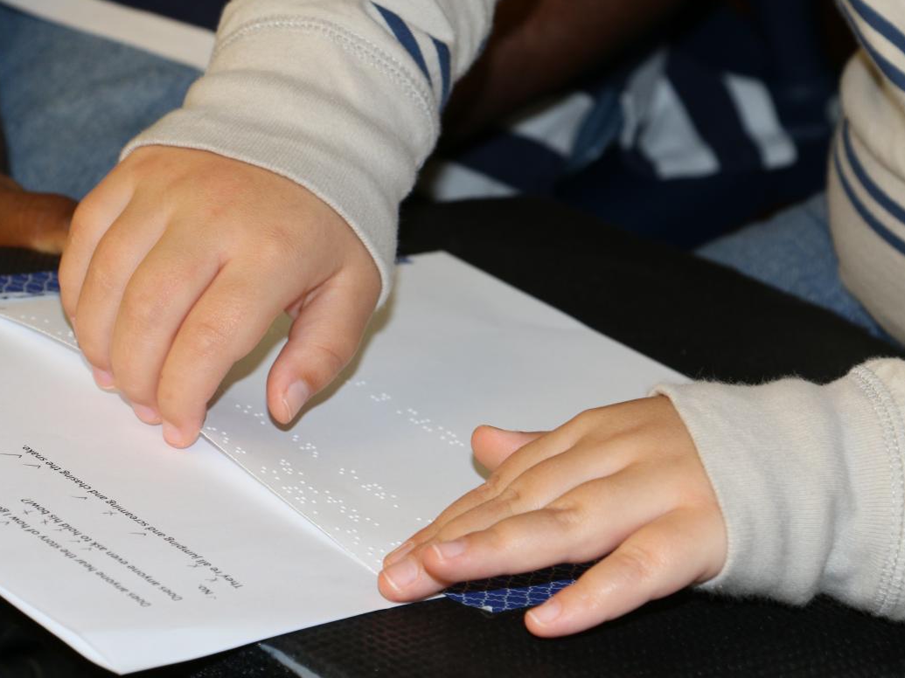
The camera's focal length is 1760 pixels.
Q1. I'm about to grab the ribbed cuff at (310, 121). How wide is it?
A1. 75 mm.

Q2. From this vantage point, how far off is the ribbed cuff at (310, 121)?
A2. 564 mm.

